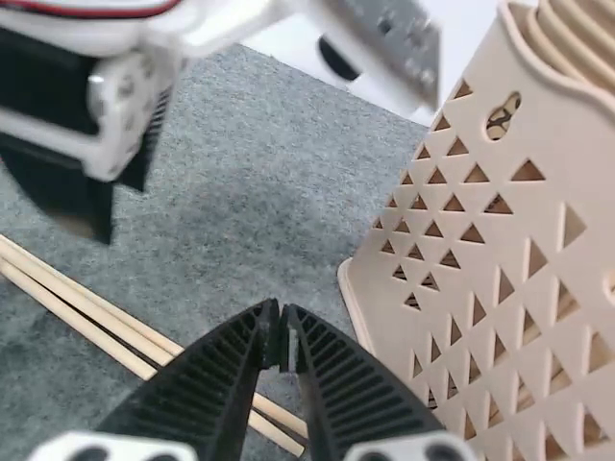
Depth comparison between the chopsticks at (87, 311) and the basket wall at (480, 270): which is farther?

the chopsticks

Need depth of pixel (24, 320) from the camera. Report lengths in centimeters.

18.3 cm

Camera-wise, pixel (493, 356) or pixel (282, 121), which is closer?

pixel (493, 356)

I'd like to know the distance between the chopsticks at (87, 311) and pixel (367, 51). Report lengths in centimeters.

16.7 cm

